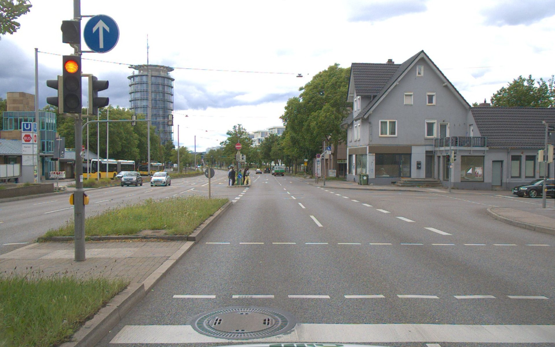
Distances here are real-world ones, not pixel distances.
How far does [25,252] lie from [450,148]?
112 feet

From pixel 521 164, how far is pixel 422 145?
8450mm

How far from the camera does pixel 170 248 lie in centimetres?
880

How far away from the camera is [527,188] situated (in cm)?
3464

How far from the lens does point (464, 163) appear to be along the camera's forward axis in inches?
1742

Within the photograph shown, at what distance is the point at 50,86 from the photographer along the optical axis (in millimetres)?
7428

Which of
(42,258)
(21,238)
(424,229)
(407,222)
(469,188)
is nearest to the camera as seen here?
(42,258)

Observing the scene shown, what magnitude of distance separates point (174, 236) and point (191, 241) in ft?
1.30

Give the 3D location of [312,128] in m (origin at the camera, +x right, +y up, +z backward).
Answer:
(3.80, 5.09, -59.02)

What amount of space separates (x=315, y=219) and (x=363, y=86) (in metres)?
34.7

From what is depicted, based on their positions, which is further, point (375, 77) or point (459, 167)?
point (375, 77)

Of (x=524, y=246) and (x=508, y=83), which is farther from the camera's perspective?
(x=508, y=83)

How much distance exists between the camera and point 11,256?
8072 millimetres

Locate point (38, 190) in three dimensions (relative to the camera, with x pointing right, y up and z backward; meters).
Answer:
(-16.16, -1.28, -30.99)

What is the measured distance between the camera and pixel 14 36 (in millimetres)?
3615

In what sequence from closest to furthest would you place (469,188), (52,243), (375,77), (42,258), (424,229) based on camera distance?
(42,258), (52,243), (424,229), (469,188), (375,77)

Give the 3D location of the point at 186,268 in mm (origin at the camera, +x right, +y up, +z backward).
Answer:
(-1489, -1458, -7301)

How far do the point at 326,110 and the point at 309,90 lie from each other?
15.5 ft

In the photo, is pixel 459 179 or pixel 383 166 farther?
pixel 383 166

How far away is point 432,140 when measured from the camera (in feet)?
145

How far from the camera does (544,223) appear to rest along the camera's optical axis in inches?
527

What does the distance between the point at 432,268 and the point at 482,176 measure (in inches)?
1422

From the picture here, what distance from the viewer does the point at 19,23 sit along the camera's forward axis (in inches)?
141
